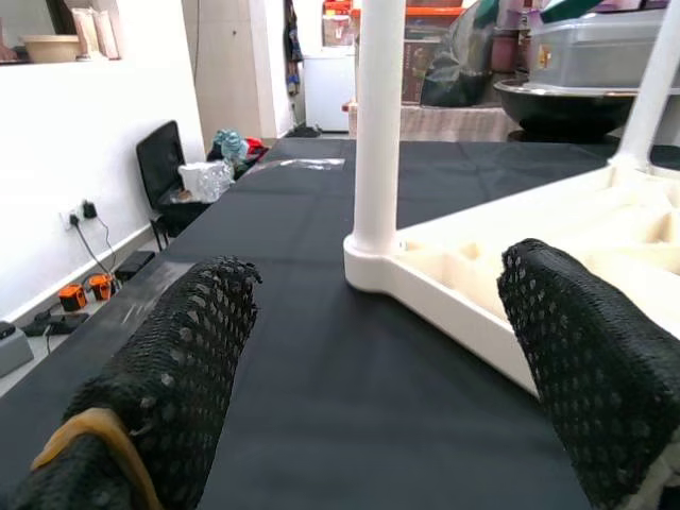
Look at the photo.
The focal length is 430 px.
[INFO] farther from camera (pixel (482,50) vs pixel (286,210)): pixel (482,50)
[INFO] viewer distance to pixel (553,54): 38.4 inches
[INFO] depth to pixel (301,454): 8.8 inches
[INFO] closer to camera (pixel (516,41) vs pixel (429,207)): pixel (429,207)
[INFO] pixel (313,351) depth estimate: 11.7 inches
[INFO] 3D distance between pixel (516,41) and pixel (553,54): 13.9 inches
